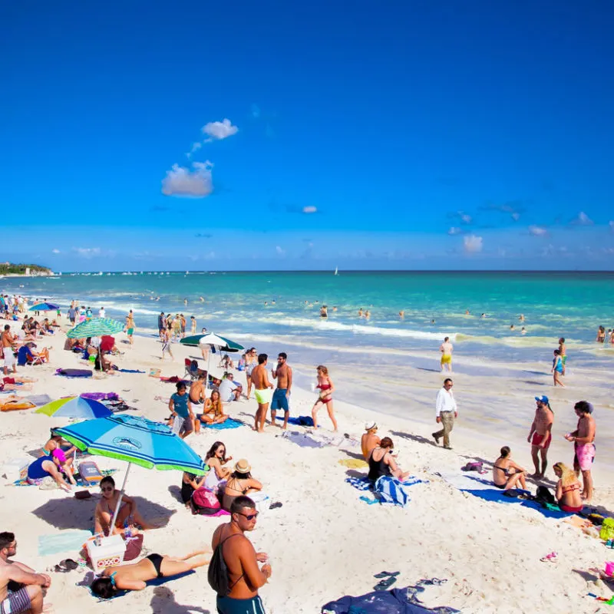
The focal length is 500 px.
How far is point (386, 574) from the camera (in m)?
5.633
